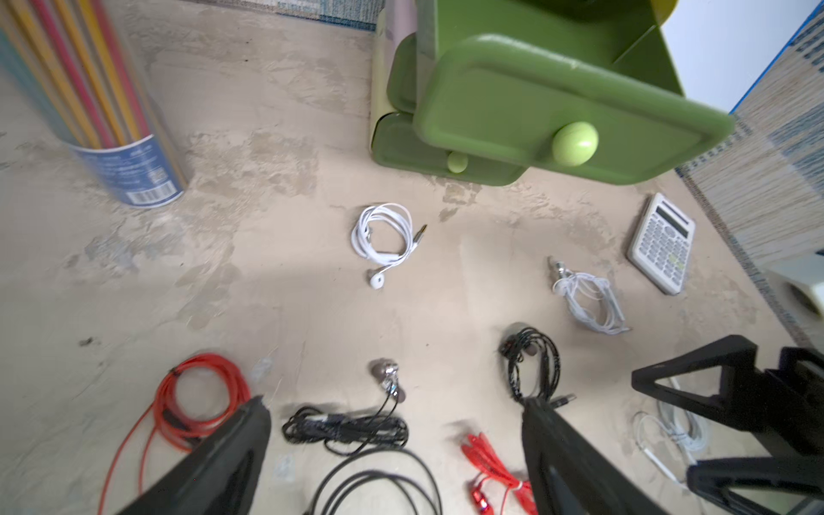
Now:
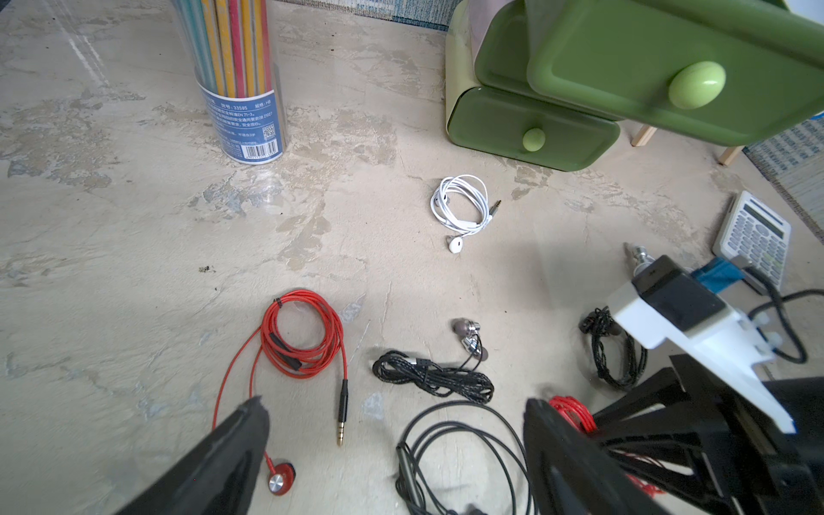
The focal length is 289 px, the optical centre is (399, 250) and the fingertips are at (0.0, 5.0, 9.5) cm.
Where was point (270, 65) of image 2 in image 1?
[144, 108]
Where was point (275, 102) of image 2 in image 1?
[161, 144]
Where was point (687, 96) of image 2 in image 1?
[566, 155]
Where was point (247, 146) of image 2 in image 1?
[134, 193]
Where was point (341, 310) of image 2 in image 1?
[250, 369]
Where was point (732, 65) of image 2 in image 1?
[605, 125]
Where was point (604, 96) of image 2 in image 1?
[495, 148]
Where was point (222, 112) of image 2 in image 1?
[90, 163]
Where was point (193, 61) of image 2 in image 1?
[38, 112]
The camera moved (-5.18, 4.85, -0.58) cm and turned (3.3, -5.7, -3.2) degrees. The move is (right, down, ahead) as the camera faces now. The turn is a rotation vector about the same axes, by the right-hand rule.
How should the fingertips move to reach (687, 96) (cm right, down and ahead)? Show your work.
Match in image 1: (566, 155)
Lens distortion: small
Without the rotation = (566, 155) rotated by (-3.3, 5.7, 3.2) degrees = (609, 178)
Disparity in y = 178 - 96 = 82 px
Pixels from centre = 178 - 250 = -72 px
Depth = (focal length × move down - pixels from centre × move ahead) / disparity = (289 × 4.85 - (-72) × (-0.58)) / 82 = (1401.65 - 41.76) / 82 = 1359.89 / 82 = 16.6 cm
Right of the camera ≈ 16.7 cm
Down from the camera ≈ -8.3 cm
From the fingertips = (right, down, depth) - fingertips = (16.7, -8.3, 16.6) - (0.0, 5.0, 9.5) = (16.7, -13.3, 7.1) cm
Would the fingertips close on that exact spot? no
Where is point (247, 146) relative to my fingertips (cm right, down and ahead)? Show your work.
Match in image 1: (134, 193)
Lens distortion: small
Without the rotation = (134, 193) rotated by (-3.3, 5.7, 3.2) degrees = (188, 201)
Disparity in x = 188 - 247 = -59 px
Pixels from centre = 188 - 399 = -211 px
Depth = (focal length × move right - pixels from centre × move ahead) / disparity = (289 × (-5.18) - (-211) × (-0.58)) / (-59) = (-1497.02 - 122.38) / (-59) = -1619.4 / (-59) = 27.4 cm
Right of the camera ≈ -14.3 cm
Down from the camera ≈ -9.3 cm
From the fingertips = (right, down, depth) - fingertips = (-14.3, -9.3, 27.4) - (0.0, 5.0, 9.5) = (-14.3, -14.3, 17.9) cm
Would the fingertips close on that exact spot? no
